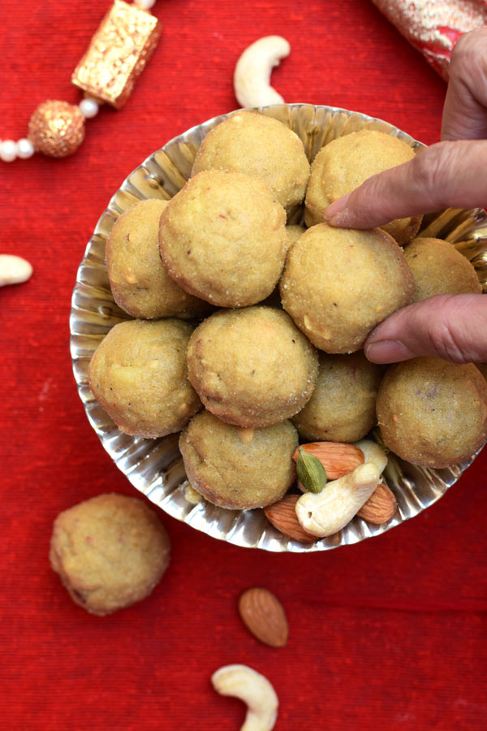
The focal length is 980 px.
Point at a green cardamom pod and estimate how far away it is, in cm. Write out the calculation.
Location: (311, 472)
Edges: (299, 447), (320, 491)
Span in pixels = sqrt((320 - 299)^2 + (491 - 447)^2) = 49 px
True span ≈ 1.5 cm
Depth = focal length * true span / span in pixels = 980 * 1.5 / 49 = 30.0 cm
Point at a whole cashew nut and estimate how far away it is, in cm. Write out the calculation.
Location: (338, 501)
Edges: (303, 526), (379, 469)
Span in pixels = sqrt((379 - 303)^2 + (526 - 469)^2) = 95 px
True span ≈ 3.0 cm
Depth = focal length * true span / span in pixels = 980 * 3.0 / 95 = 30.9 cm
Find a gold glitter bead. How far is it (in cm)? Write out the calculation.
Location: (56, 128)
Edges: (49, 156), (64, 101)
Span in pixels = sqrt((64 - 49)^2 + (156 - 101)^2) = 57 px
True span ≈ 2.2 cm
Depth = focal length * true span / span in pixels = 980 * 2.2 / 57 = 37.8 cm
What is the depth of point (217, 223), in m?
0.276
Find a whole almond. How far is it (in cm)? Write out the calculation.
Location: (334, 456)
Edges: (296, 449), (363, 463)
Span in pixels = sqrt((363 - 296)^2 + (463 - 449)^2) = 68 px
True span ≈ 2.2 cm
Depth = focal length * true span / span in pixels = 980 * 2.2 / 68 = 31.7 cm
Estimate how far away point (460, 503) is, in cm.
38.5
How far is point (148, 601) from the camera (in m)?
0.391
